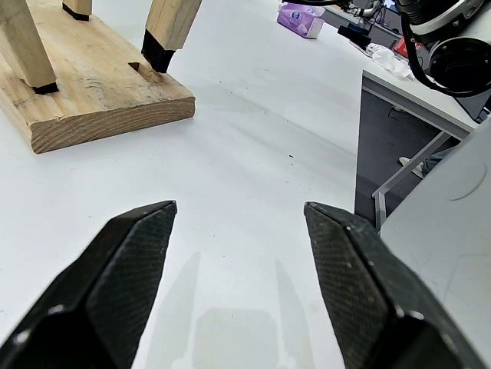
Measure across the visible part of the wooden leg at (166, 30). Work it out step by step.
True span ~ 3.6 cm
Edge pixels: (147, 22), (186, 38)
Span in the image = sqrt((186 - 147)**2 + (38 - 22)**2) = 42 px
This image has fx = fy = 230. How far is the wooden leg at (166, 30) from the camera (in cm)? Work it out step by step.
Distance = focal length * true span / span in the image = 230 * 3.6 / 42 = 19.7 cm
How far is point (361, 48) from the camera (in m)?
0.962
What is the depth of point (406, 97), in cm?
70.2
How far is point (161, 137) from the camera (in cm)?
21.4
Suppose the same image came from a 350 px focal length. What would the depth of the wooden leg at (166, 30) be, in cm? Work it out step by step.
Distance = focal length * true span / span in the image = 350 * 3.6 / 42 = 30.0 cm
